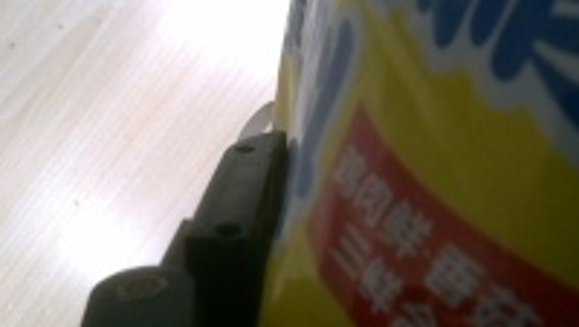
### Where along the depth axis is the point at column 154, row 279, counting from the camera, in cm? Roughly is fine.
It's roughly 8 centimetres from the lens.

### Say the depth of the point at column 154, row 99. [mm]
Estimated at 307 millimetres.

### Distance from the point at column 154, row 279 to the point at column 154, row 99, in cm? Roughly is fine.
I'd say 23 centimetres.

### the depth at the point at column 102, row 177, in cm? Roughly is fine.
Looks like 32 centimetres.

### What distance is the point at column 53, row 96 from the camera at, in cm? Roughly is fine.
Estimated at 25 centimetres.

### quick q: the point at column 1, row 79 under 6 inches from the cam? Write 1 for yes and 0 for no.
0

